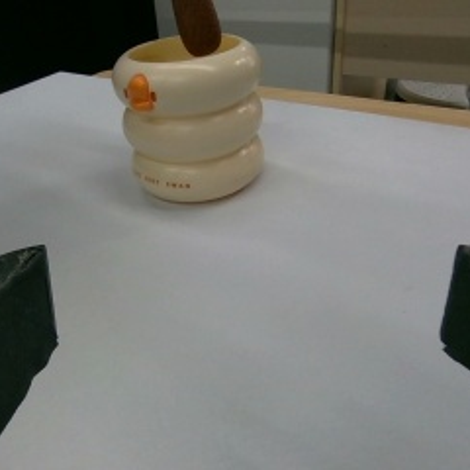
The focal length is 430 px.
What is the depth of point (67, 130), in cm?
46.2
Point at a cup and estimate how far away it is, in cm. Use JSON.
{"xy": [187, 94], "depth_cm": 26.1}
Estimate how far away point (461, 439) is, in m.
0.158
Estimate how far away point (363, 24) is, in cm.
134.3
